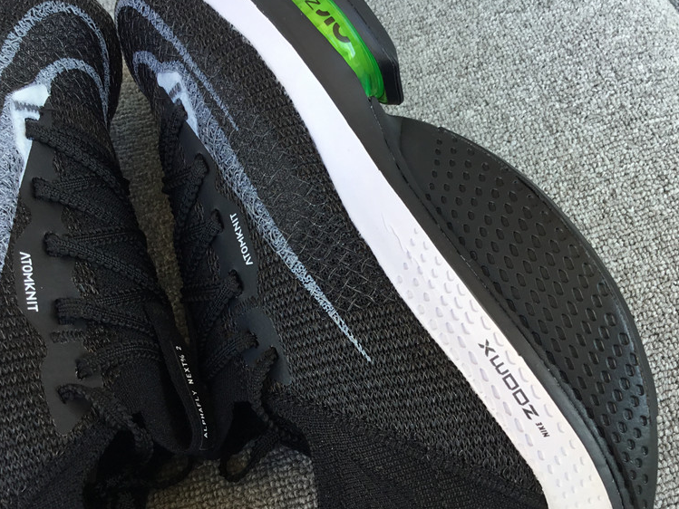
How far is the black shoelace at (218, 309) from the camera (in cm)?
24.2
